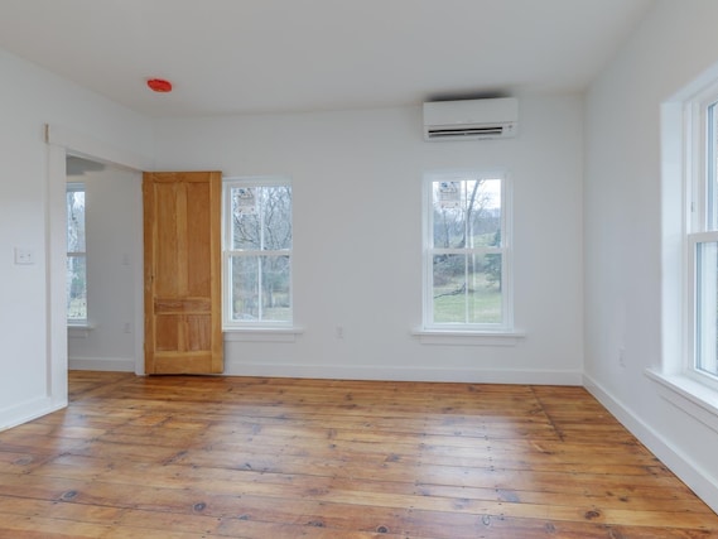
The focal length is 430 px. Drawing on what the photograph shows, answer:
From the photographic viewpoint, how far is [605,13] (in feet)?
8.24

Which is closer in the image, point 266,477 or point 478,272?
point 266,477

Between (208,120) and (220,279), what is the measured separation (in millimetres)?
1632

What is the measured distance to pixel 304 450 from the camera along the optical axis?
260 centimetres

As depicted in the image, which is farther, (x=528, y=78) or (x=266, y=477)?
(x=528, y=78)

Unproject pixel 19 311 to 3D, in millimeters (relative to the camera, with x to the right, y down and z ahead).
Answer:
(-2449, 301, 3164)

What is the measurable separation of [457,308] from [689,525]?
245 cm

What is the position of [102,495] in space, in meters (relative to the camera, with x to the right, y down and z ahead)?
(-1.26, 1.12, 2.15)

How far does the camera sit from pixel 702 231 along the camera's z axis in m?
2.19

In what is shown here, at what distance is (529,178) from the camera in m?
3.85

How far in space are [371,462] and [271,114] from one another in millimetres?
3366

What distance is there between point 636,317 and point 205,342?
3722 millimetres

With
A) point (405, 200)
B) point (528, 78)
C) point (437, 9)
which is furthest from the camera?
point (405, 200)

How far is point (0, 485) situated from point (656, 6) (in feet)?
14.5

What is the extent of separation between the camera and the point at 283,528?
1.84 metres

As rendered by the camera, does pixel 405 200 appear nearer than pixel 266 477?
No

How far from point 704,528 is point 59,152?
4.63 m

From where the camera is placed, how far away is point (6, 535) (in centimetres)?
184

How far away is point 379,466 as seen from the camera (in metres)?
2.36

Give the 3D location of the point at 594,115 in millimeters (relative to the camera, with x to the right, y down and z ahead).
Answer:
(1944, -1267, 3436)

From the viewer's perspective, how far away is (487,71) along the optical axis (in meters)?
3.29

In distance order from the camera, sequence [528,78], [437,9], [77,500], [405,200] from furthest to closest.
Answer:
[405,200]
[528,78]
[437,9]
[77,500]

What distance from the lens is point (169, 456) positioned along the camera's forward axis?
2564 millimetres
